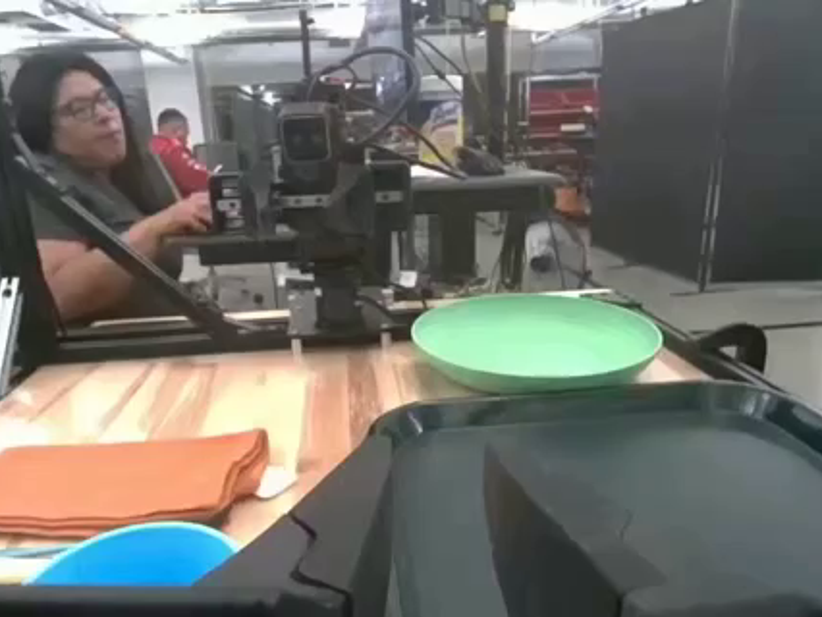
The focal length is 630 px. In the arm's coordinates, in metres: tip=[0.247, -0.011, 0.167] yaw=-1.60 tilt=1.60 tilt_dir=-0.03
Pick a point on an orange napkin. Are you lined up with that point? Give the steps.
Orange napkin: at (49, 490)
Where the gripper would land if lowered vertically: below the picture
Gap right in the picture ≈ -0.253 m
Gap up in the picture ≈ 0.293 m
Picture right, in the arm's axes = (cos(yaw), sin(yaw)) = (cos(-1.60), sin(-1.60)) = (-0.029, -1.000)
Picture up, in the arm's axes = (-sin(yaw), cos(yaw)) = (1.000, -0.029)
Move = gap right * picture right + gap up * picture up = -0.253 * (-0.029, -1.000) + 0.293 * (1.000, -0.029) = (0.300, 0.245) m
Target = tip + move = (0.247, -0.011) + (0.300, 0.245) = (0.547, 0.234) m
Length of the move = sqrt(0.300^2 + 0.245^2) = 0.387 m
Lined up (within 0.02 m)? 0.387 >= 0.02, so no
